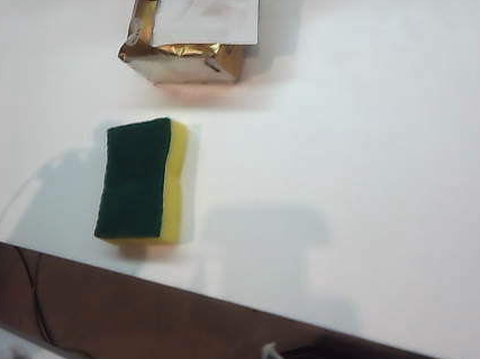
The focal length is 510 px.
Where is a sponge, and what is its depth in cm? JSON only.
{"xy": [138, 212], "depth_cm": 41.6}
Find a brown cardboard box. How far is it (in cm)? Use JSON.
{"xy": [181, 63], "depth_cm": 41.9}
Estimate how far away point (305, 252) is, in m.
0.357
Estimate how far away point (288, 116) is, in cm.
39.5
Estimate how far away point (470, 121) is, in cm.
31.8
